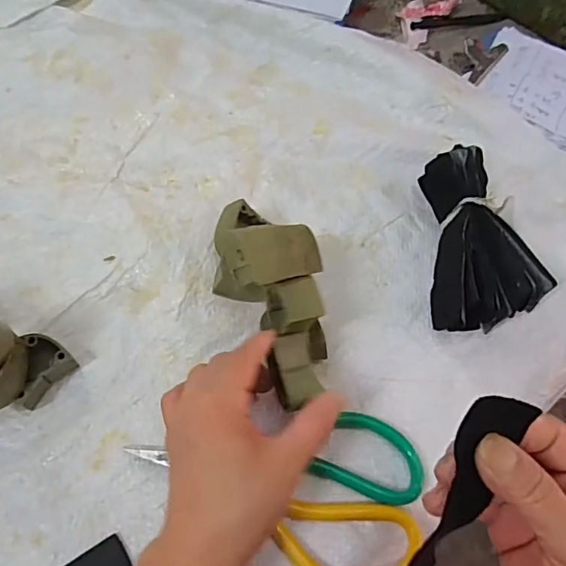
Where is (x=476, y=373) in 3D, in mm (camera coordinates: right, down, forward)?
(143, 67, 382)

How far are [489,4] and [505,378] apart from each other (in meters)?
0.47

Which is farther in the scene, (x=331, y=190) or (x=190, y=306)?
(x=331, y=190)

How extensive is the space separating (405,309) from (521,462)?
18.5cm

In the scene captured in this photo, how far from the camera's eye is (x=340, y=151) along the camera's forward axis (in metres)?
0.47

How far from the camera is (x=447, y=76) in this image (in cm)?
49.0

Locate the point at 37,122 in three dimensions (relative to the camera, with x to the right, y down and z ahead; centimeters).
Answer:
(-23.5, -15.4, 47.3)

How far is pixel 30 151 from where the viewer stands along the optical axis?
1.501ft

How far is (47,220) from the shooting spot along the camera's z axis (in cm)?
42.4

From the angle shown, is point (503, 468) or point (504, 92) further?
point (504, 92)

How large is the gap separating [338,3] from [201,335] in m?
0.40

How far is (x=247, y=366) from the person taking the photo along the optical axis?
1.027 feet

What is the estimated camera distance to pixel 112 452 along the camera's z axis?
0.35 metres

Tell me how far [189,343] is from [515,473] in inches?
9.20

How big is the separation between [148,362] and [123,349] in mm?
22

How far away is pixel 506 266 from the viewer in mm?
378

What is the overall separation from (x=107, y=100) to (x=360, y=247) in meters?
0.29

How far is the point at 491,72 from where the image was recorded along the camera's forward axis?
1.765 feet

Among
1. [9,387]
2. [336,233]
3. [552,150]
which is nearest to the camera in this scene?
[9,387]

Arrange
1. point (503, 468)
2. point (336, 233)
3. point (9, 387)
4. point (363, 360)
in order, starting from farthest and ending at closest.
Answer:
point (336, 233)
point (363, 360)
point (9, 387)
point (503, 468)

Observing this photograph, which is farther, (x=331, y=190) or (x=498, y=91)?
(x=498, y=91)

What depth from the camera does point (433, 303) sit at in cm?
40.6

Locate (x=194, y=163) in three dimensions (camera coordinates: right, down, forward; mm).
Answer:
(-81, -109, 457)
